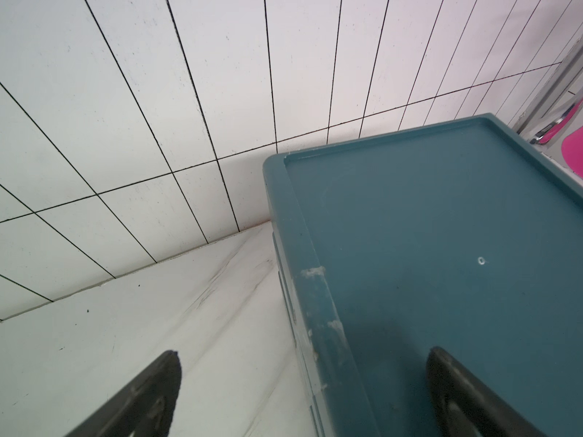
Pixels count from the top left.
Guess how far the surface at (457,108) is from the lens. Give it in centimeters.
43.0
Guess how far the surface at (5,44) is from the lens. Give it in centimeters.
17.2
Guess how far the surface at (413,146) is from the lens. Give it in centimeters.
17.1
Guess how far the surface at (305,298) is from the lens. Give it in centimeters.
11.0
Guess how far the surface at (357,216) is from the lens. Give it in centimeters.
13.7
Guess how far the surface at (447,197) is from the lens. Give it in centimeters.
14.7
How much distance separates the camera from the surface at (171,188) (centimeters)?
30.0
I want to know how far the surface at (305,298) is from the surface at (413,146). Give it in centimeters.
12.8
